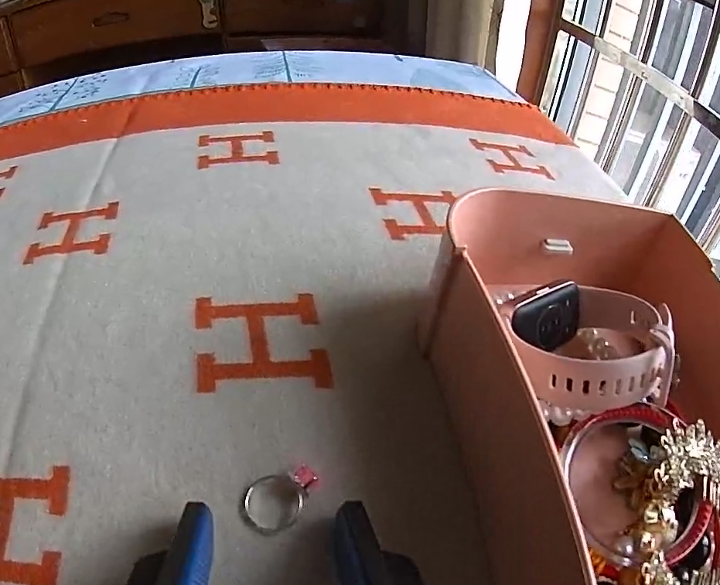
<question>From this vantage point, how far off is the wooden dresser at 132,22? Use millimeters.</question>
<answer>855 mm.</answer>
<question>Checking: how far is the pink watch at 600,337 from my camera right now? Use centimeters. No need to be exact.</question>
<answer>18 cm.</answer>
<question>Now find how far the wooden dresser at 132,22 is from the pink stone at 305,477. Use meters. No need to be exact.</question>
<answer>1.10 m.</answer>
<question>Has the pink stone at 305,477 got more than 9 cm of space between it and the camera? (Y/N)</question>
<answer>Y.</answer>
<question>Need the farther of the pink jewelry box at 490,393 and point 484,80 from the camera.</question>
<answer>Point 484,80.</answer>
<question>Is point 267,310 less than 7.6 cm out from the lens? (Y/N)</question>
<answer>N.</answer>
